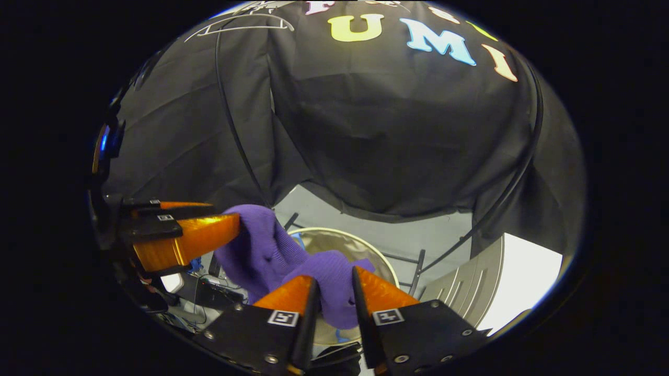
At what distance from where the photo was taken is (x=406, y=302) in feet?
0.24

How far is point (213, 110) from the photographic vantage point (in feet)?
1.64

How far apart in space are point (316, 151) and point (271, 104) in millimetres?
401

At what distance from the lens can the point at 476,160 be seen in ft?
1.81

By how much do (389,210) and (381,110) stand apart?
1.850 feet

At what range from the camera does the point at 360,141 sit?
0.64 meters

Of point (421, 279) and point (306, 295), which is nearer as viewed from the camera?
point (306, 295)

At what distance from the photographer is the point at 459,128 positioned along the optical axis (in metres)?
0.48

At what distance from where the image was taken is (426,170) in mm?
644

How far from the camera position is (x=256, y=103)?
0.66m

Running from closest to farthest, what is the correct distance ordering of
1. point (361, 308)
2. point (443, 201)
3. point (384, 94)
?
point (361, 308)
point (384, 94)
point (443, 201)

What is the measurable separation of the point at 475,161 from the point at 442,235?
50.8 centimetres

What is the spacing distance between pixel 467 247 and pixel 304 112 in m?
1.17

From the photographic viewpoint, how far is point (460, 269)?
1.202 ft

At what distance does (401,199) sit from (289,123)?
696mm

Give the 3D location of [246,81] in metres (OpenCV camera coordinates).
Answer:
(-0.439, -0.616, 0.554)

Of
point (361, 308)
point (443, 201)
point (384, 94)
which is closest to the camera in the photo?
point (361, 308)

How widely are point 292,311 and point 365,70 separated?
2.355 ft

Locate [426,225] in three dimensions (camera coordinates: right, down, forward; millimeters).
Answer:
(534, 225, 861)

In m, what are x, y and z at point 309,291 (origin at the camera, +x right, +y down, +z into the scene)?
(-0.020, 0.082, 0.100)

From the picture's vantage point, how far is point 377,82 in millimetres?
472

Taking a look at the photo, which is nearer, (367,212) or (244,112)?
(244,112)

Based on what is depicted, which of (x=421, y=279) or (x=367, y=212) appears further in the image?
(x=367, y=212)
